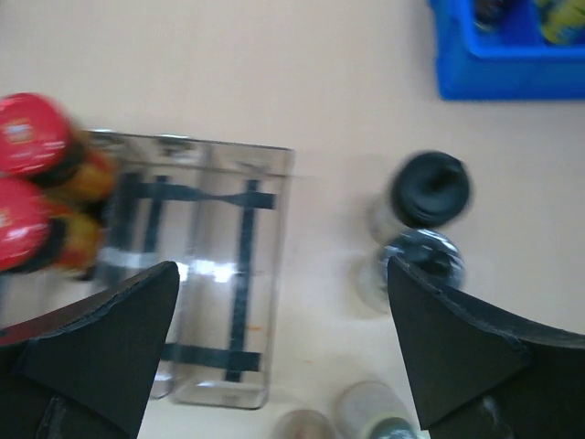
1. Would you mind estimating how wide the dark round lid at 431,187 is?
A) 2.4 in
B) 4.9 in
A)
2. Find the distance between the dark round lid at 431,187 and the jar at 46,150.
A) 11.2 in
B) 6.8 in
A)
